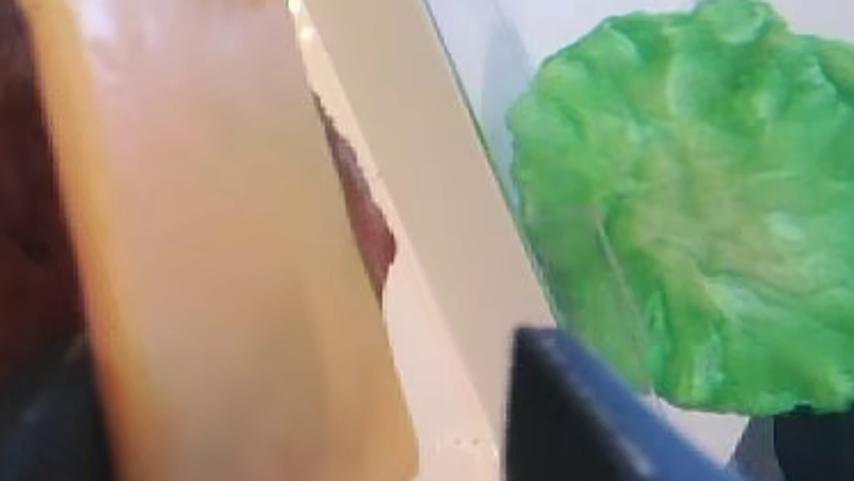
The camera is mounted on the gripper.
**Question:** Is the robot's tool lined up with the cheese slice at (211, 301), allowing 3 centimetres of error?
**Answer:** Yes.

**Question:** Operator question: is the lettuce leaf at (749, 209) on the right of the gripper?
**Answer:** Yes.

**Question:** Depth of the lettuce leaf at (749, 209) from the viewer? Use cm. Round it. Digits only.
**Answer:** 28

